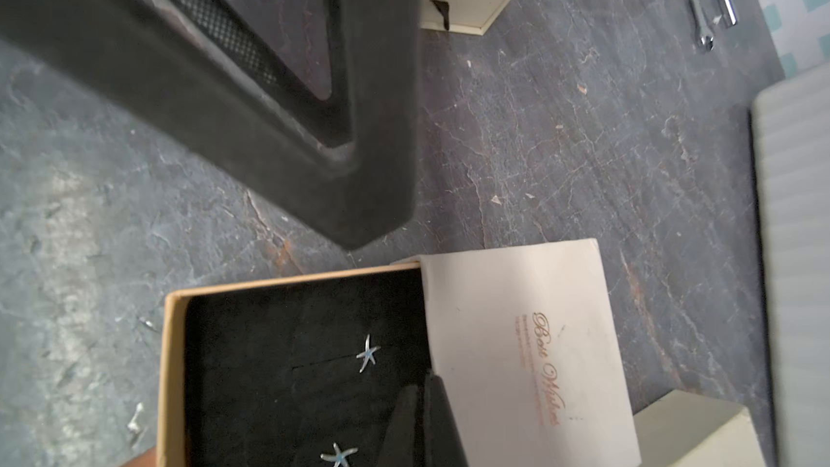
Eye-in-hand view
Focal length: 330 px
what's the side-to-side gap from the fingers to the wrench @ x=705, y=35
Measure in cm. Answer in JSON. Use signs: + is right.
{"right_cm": 26.2}
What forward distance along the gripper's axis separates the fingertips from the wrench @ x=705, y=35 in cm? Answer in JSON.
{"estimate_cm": 28.0}
